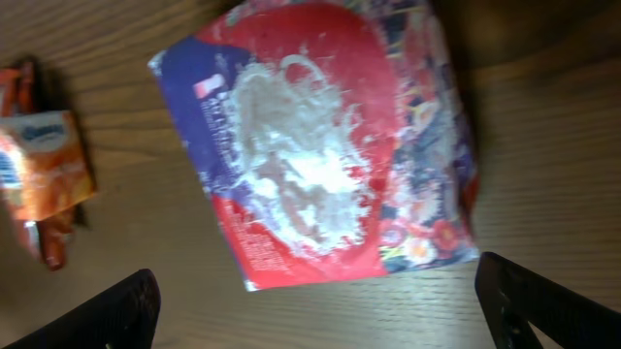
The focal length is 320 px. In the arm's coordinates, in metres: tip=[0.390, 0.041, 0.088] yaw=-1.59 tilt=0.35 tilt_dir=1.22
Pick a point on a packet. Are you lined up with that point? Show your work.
Packet: at (309, 90)
Spot straight below the gripper: (342, 225)
Error right in the image ≈ -0.013 m
Error up in the image ≈ 0.056 m
Image right, in the arm's axes = (cos(yaw), sin(yaw)) = (cos(-1.59), sin(-1.59)) = (-0.019, -1.000)
Image up, in the arm's axes = (-sin(yaw), cos(yaw)) = (1.000, -0.019)
Move = error right × image right + error up × image up = -0.013 × (-0.019, -1.000) + 0.056 × (1.000, -0.019) = (0.056, 0.012) m
Goal = tip + move = (0.390, 0.041) + (0.056, 0.012) = (0.446, 0.053) m
Distance to move = √(0.056² + 0.012²) = 0.057 m
Lined up (within 0.02 m)? 0.057 ≥ 0.02, so no
